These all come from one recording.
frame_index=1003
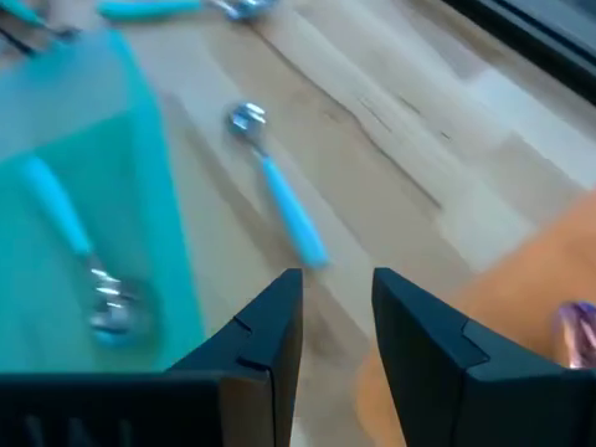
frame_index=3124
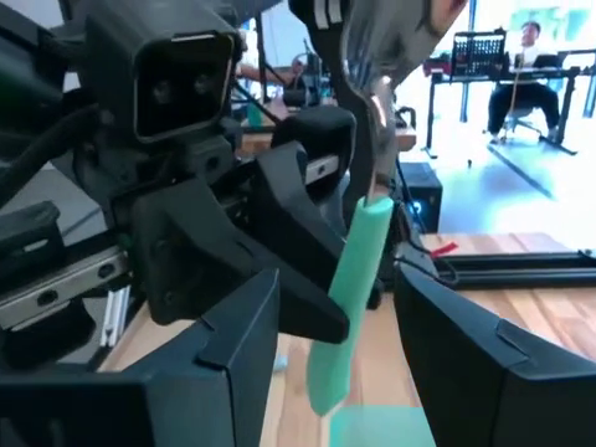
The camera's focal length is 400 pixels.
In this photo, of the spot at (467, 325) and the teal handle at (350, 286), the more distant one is the teal handle at (350, 286).
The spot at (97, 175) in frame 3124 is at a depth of 18.4cm.
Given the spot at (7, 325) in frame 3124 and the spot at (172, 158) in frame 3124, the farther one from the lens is the spot at (172, 158) in frame 3124.
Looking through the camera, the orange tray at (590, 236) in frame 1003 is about 22.9cm away.
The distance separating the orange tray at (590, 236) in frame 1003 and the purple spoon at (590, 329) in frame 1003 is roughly 7.0cm.
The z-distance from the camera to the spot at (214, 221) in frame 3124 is 14.7cm.
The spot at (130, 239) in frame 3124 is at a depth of 15.0cm.
